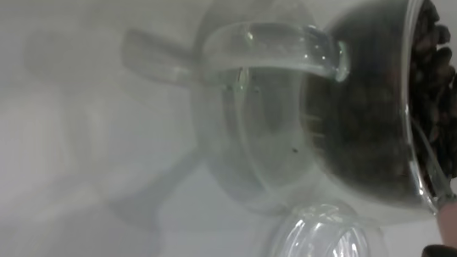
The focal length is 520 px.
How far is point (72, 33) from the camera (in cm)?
16.1
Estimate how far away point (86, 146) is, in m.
0.165
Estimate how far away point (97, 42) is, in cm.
16.8
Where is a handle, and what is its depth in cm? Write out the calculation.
Position in the image: (285, 46)
Opposite edges: (121, 55), (346, 50)
Span in the image = sqrt((346 - 121)^2 + (55 - 50)^2) = 225 px
Real span ≈ 7.5 cm
Distance = focal length * real span / span in the image = 520 * 7.5 / 225 = 17.3 cm
